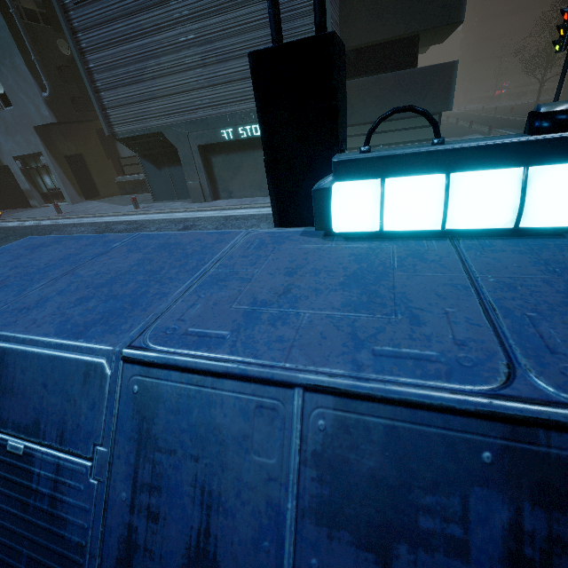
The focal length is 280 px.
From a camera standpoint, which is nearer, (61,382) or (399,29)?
(61,382)

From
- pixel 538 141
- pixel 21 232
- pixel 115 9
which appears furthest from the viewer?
pixel 21 232

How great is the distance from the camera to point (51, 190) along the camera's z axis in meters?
16.8

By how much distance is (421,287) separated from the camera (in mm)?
1085

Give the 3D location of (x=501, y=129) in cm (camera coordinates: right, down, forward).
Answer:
(1485, -1056, 1936)

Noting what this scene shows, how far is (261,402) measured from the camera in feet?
2.72

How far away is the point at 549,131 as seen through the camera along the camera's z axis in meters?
1.16

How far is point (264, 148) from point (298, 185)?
1.22 feet

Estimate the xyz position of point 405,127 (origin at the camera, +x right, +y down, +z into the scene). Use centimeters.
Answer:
(495, -639, 1159)

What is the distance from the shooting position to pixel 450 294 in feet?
3.37

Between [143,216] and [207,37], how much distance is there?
6572mm

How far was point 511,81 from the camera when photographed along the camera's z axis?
53.4m

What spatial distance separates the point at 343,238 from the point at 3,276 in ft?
7.17

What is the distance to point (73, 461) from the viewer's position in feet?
3.37

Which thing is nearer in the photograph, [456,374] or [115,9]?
[456,374]

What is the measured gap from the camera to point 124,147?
15.2 meters

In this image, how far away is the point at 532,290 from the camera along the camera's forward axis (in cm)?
98

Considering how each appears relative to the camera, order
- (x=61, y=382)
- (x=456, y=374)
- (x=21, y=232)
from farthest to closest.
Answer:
(x=21, y=232) → (x=61, y=382) → (x=456, y=374)

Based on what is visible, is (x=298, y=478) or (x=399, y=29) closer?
(x=298, y=478)

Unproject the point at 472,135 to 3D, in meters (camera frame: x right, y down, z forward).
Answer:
(12.19, -9.61, 18.36)

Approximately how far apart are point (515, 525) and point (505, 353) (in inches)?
15.0

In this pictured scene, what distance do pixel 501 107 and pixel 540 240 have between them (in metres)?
49.0

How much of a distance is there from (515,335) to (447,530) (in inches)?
21.1
